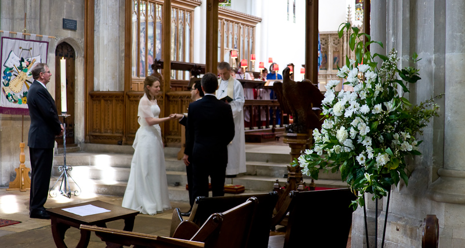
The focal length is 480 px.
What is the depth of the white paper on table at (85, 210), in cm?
335.7
